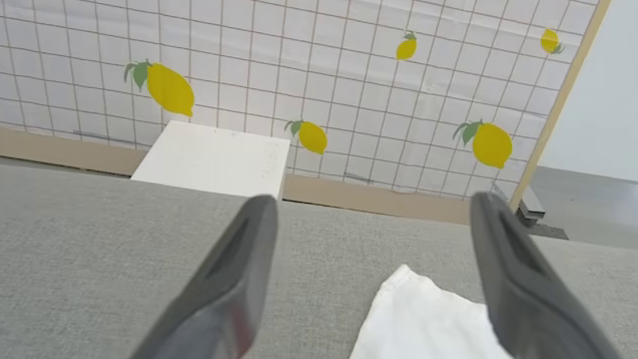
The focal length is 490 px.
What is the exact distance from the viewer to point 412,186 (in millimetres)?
974

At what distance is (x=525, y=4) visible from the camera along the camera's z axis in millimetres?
763

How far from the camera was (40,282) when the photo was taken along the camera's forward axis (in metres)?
0.305

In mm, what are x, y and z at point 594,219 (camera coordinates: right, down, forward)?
(658, 94, 1114)

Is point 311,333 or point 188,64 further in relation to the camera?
point 188,64

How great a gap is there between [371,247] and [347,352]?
107 mm

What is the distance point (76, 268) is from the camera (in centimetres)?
31.8

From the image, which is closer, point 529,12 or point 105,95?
point 529,12

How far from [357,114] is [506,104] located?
0.273 m

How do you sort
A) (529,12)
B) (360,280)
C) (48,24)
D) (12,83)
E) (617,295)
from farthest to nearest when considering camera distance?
(12,83) > (48,24) > (529,12) > (617,295) > (360,280)

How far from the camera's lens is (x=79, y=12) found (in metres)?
0.813

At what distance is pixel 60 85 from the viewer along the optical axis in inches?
35.15

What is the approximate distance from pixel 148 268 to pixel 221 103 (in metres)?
0.605

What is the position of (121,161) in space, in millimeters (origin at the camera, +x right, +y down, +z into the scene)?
(-386, -36, 980)

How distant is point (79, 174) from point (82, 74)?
54.6 centimetres

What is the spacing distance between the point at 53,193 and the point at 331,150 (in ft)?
1.967

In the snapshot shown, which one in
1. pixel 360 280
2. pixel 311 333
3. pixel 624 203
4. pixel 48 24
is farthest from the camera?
pixel 624 203

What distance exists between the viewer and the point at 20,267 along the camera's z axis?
0.314 metres

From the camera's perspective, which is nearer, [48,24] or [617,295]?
[617,295]

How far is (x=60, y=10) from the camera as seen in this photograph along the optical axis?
0.813m

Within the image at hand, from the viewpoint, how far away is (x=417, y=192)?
3.220 feet

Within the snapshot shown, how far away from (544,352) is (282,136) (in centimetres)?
86.9

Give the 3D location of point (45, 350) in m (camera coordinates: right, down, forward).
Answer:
(-0.145, 0.091, 0.265)
